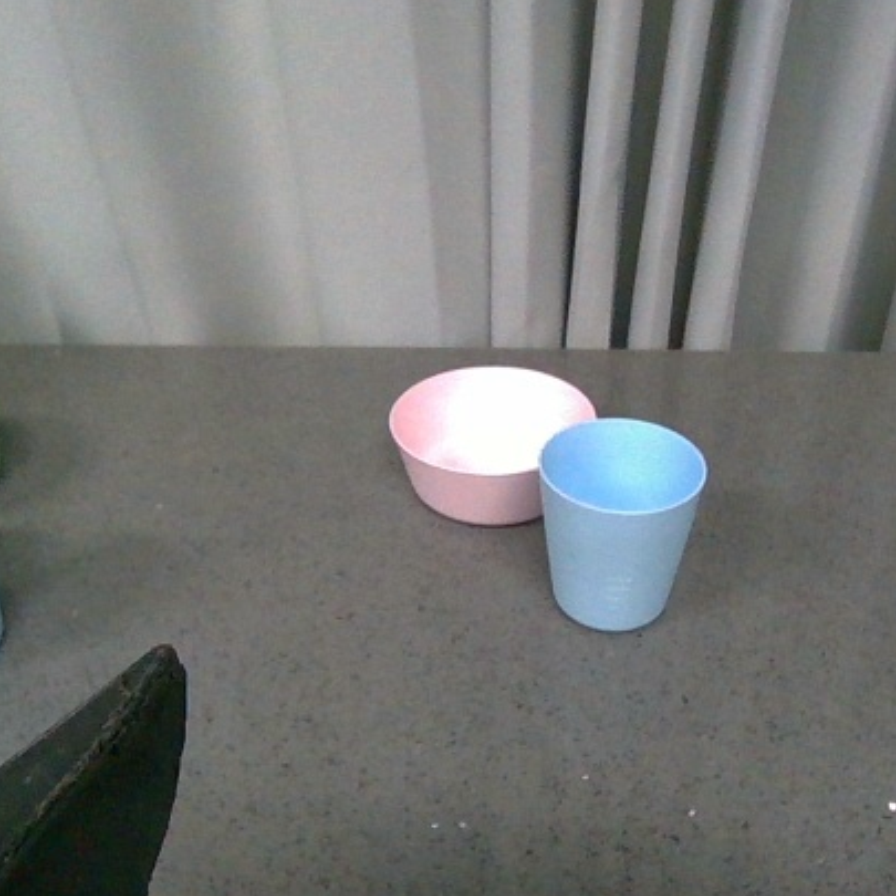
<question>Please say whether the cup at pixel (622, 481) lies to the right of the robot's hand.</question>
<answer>yes</answer>
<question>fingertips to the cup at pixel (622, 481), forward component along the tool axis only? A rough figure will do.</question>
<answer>About 303 mm.</answer>
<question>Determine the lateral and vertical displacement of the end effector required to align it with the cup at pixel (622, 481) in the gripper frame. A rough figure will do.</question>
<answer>Right: 65 mm, then down: 156 mm.</answer>
